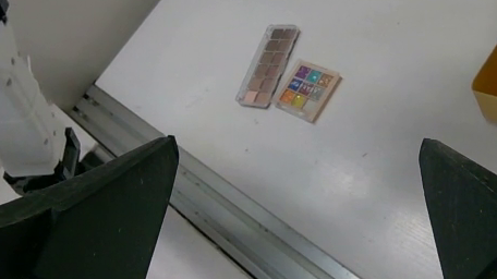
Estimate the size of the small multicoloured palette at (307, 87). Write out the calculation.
Real size ≈ 7.1 cm
Edges: (294, 114), (319, 67)
Apparent size = √((319 - 294)² + (114 - 67)²) = 53 px
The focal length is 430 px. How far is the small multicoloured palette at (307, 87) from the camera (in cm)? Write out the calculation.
Distance = focal length × real size / apparent size = 430 × 7.1 / 53 = 57.6 cm
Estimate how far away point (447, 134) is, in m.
0.441
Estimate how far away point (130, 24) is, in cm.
86.2
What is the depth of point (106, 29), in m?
0.830
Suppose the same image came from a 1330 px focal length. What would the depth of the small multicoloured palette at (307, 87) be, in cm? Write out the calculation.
Distance = focal length × real size / apparent size = 1330 × 7.1 / 53 = 178.2 cm
